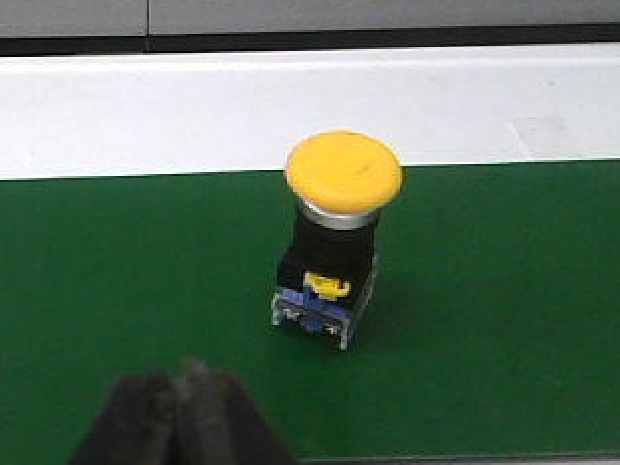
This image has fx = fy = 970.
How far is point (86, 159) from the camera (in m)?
0.547
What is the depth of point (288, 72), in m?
0.606
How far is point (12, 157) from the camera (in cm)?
54.6
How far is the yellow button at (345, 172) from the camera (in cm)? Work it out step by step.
Actual size ≈ 3.7 cm
Endpoints: (286, 172), (401, 172)
Size in the image = 401 - 286 = 115 px
Distance = focal length * actual size / size in the image = 970 * 3.7 / 115 = 31.2 cm
